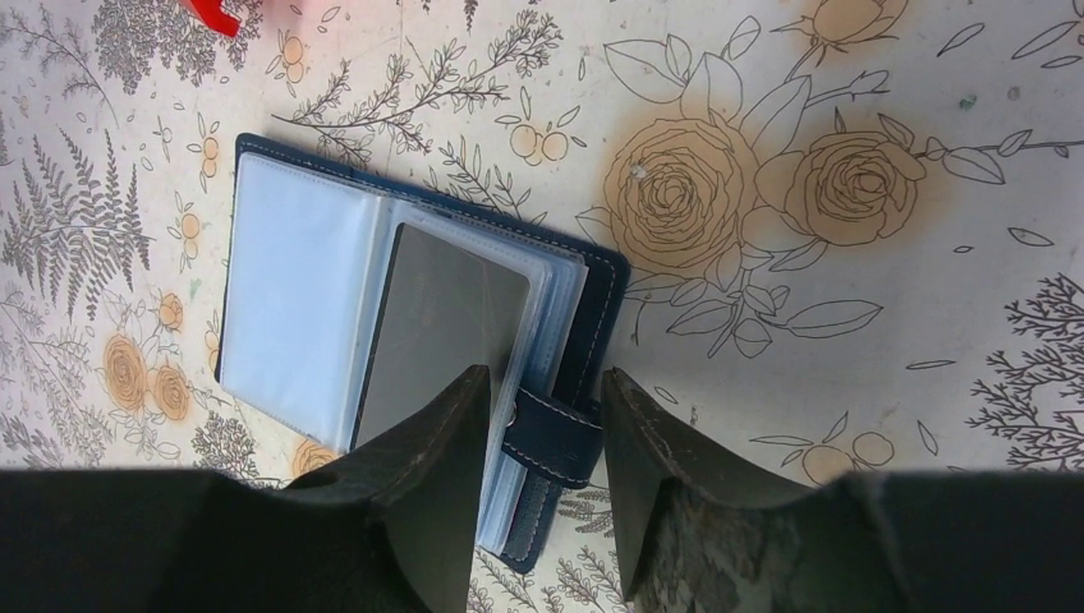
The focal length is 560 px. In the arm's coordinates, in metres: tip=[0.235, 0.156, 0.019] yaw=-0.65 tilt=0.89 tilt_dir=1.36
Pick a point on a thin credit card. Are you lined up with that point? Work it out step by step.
Thin credit card: pixel (453, 303)
Where the gripper would land if lowered vertically: (551, 377)
Offset right in the picture: about -0.030 m
Offset up in the picture: about 0.020 m
Picture right, in the arm's axes = (cos(yaw), sin(yaw)) = (cos(-0.65), sin(-0.65)) = (0.796, -0.605)
Picture up, in the arm's axes = (-sin(yaw), cos(yaw)) = (0.605, 0.796)
Move = offset right * picture right + offset up * picture up = -0.030 * (0.796, -0.605) + 0.020 * (0.605, 0.796) = (-0.012, 0.034) m
Target = tip + move = (0.235, 0.156) + (-0.012, 0.034) = (0.223, 0.190) m
Length of the move = sqrt((-0.012)^2 + 0.034^2) = 0.036 m
Lined up (within 0.02 m)? 0.036 >= 0.02, so no
